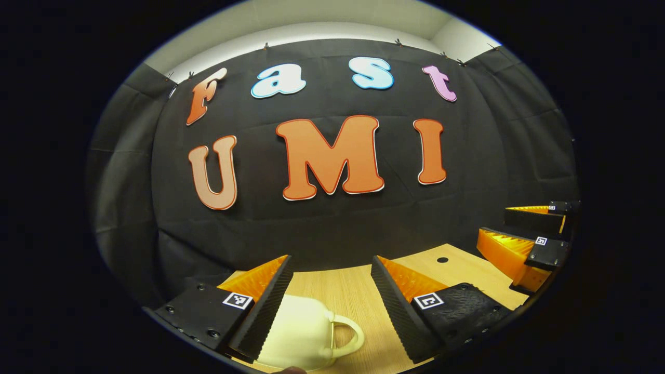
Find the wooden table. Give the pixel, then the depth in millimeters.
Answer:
[340, 283], 570 millimeters

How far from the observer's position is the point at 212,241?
1.997 feet

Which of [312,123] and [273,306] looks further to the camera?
[312,123]

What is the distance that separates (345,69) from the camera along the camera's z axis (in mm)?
530

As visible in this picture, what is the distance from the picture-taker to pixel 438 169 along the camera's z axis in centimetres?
59.6

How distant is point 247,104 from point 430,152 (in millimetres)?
780

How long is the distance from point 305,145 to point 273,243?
458 millimetres

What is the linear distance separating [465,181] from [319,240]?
75.5 centimetres

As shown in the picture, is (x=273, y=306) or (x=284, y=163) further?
(x=284, y=163)

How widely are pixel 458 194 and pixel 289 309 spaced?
2.827 ft

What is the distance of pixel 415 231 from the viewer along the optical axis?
639 millimetres

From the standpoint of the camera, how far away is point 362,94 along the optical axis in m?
0.546

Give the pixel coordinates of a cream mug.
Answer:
(304,335)

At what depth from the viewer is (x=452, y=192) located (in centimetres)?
62.8

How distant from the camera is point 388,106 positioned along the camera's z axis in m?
0.545

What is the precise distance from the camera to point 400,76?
53.1 centimetres

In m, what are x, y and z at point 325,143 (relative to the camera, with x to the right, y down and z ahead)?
(-0.024, -0.188, 0.557)

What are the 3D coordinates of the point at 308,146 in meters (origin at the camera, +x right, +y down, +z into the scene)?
(-0.082, -0.175, 0.555)
